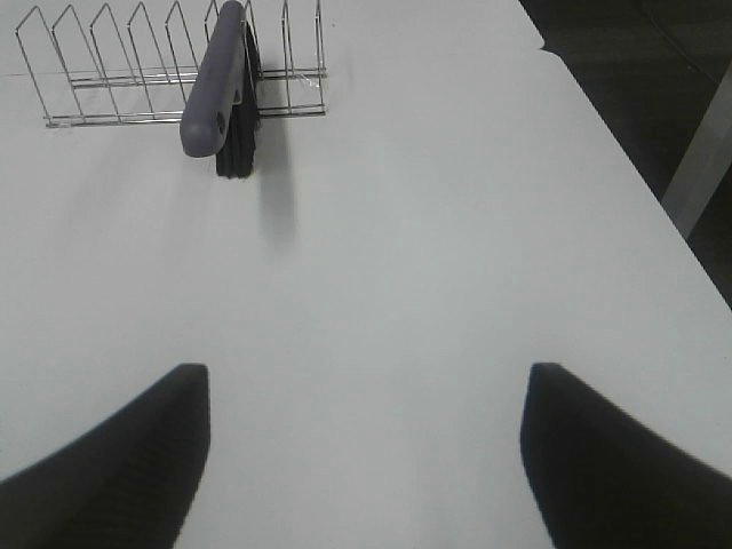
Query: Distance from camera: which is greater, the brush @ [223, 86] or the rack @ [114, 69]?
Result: rack
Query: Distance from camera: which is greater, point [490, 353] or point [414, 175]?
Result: point [414, 175]
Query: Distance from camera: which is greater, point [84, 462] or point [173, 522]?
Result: point [173, 522]
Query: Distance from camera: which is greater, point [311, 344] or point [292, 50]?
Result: point [292, 50]
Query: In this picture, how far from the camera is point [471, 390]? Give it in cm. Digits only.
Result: 39
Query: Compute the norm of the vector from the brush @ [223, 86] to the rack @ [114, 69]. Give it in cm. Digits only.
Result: 33
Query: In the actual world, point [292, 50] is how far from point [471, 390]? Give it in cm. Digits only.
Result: 51
